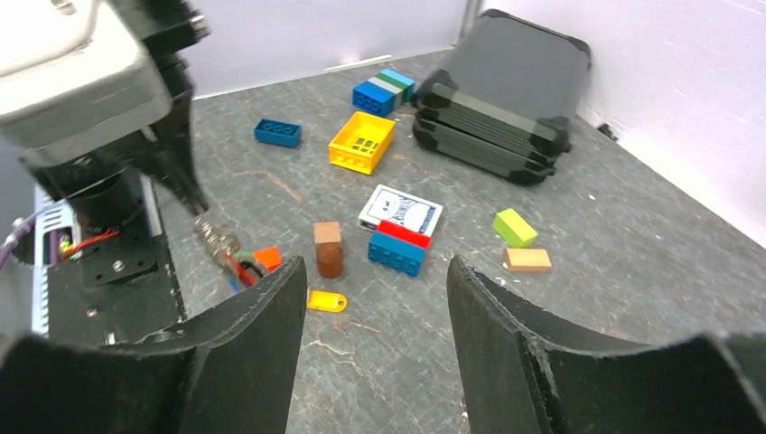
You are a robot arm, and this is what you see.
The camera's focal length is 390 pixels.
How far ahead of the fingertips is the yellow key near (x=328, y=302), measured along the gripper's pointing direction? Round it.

Approx. 11 cm.

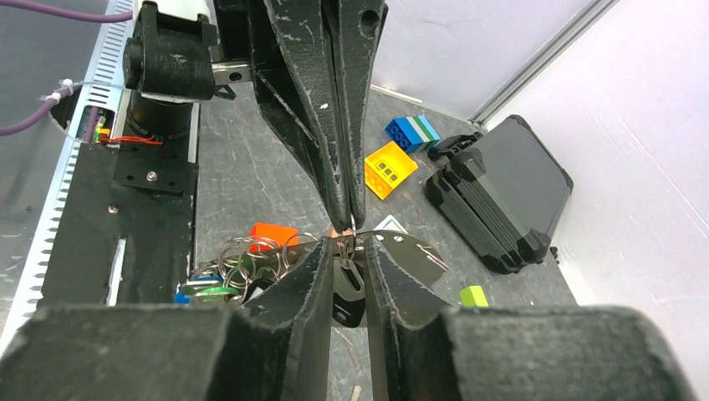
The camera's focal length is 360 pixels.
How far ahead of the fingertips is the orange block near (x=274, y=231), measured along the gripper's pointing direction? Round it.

Approx. 15 cm.

